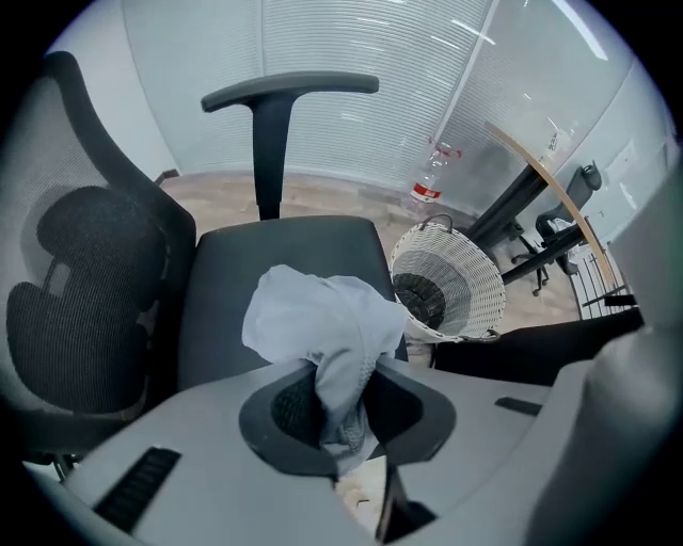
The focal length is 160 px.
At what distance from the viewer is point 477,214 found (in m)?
1.199

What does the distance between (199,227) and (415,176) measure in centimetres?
145.5

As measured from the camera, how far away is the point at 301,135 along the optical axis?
888mm

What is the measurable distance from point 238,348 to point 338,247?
0.900 feet

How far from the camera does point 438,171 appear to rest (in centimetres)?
79.7

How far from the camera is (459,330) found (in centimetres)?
49.6

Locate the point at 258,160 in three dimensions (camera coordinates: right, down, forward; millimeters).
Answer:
(-146, -203, 233)

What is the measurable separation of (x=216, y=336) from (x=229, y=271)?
0.132 m

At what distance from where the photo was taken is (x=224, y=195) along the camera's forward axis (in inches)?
38.29

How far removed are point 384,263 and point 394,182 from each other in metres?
1.118

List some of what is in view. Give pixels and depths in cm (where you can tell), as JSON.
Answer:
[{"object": "garment", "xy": [320, 314]}, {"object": "basket", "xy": [470, 284], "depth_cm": 55.7}]

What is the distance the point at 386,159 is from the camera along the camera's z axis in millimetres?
986

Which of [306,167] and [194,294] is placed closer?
[194,294]

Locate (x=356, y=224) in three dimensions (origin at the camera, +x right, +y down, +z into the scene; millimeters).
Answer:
(36, -115, 360)

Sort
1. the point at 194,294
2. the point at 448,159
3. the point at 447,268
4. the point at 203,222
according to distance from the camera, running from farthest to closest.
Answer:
the point at 203,222
the point at 448,159
the point at 447,268
the point at 194,294

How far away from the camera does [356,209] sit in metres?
1.039

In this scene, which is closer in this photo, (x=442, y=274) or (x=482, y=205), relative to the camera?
(x=442, y=274)

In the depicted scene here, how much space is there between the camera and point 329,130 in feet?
2.793
